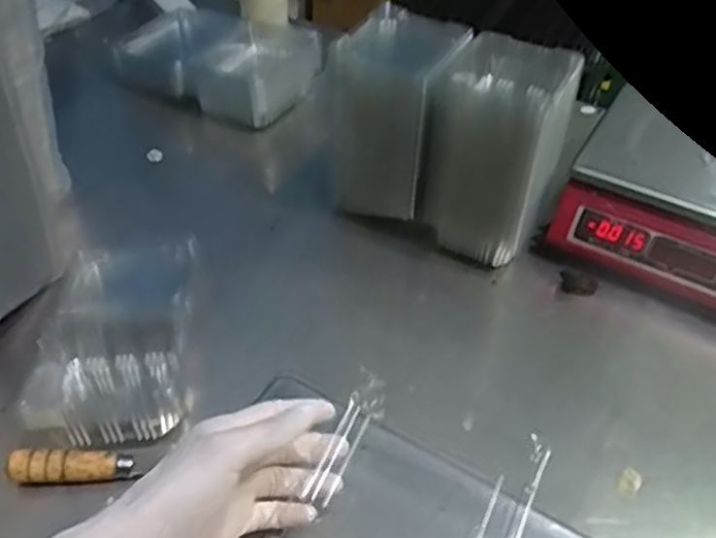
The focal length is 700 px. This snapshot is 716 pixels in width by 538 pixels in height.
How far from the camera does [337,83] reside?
733 mm

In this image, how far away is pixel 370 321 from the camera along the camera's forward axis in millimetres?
721

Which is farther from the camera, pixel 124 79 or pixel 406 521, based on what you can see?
pixel 124 79

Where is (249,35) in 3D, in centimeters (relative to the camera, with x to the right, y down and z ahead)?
(-16.2, -34.9, 104.1)

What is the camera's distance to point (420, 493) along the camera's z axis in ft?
1.495

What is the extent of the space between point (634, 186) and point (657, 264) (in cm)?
8.7

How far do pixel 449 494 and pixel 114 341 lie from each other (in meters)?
0.352

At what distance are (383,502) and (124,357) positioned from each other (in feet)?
1.016

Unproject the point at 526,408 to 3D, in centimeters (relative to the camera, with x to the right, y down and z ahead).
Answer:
(15.7, 13.0, 65.1)

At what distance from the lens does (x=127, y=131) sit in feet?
3.151

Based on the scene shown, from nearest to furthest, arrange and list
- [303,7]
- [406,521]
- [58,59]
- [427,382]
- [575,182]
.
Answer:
[406,521] → [427,382] → [575,182] → [58,59] → [303,7]

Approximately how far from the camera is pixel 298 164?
0.966m

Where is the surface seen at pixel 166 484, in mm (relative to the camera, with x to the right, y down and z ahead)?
(-94, 106, 343)

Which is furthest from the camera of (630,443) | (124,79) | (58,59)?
(58,59)

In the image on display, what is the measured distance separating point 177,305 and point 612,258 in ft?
1.515

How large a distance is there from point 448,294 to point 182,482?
17.96 inches

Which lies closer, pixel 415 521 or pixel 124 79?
pixel 415 521

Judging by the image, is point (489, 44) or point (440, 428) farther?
point (489, 44)

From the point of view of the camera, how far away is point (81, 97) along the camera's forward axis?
1030mm

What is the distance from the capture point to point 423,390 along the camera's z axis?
0.667m

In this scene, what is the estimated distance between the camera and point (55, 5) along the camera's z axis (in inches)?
43.41

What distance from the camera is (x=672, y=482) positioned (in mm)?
592

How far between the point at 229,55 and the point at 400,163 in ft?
1.370
